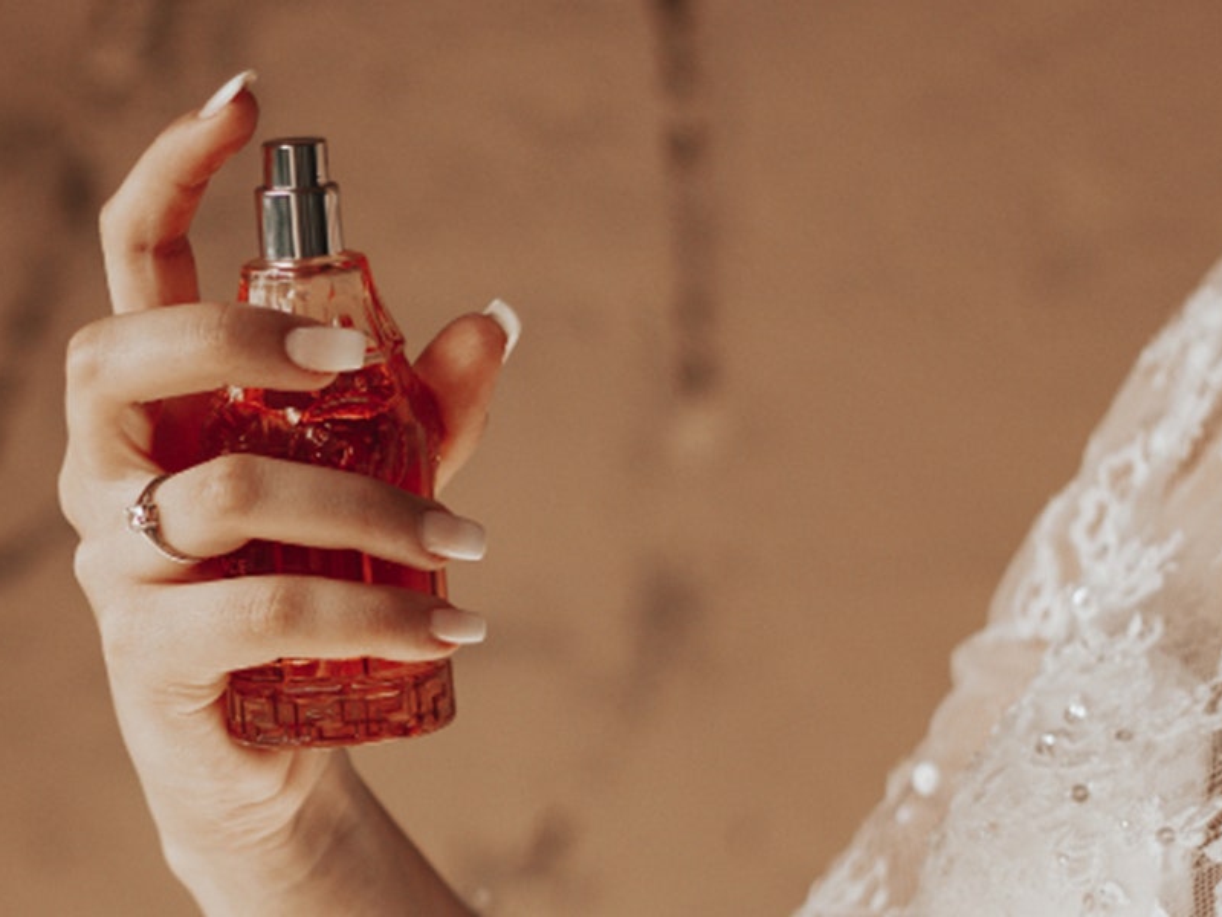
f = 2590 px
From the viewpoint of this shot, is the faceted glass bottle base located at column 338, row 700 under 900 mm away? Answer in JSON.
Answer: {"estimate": true}
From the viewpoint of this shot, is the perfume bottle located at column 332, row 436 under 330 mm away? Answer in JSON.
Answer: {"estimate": false}
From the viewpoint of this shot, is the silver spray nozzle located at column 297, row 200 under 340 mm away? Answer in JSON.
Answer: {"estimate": false}
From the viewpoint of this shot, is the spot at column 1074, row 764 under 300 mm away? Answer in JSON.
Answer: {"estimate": false}
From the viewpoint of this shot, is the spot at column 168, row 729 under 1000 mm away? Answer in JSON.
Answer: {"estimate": true}
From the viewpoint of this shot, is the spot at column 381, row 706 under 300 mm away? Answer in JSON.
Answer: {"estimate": false}
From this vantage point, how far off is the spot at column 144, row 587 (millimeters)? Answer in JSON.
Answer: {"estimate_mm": 525}
